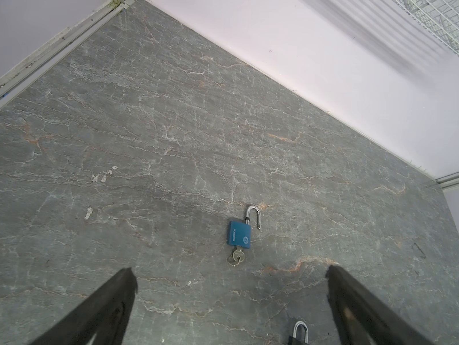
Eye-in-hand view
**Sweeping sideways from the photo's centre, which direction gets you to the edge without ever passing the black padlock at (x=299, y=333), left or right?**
Left.

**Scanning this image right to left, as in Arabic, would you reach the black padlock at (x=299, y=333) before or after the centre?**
Before.

